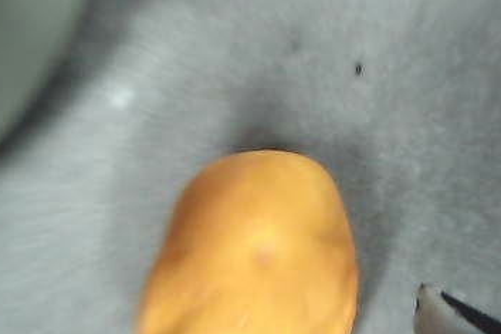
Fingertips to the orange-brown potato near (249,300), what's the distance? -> 40 mm
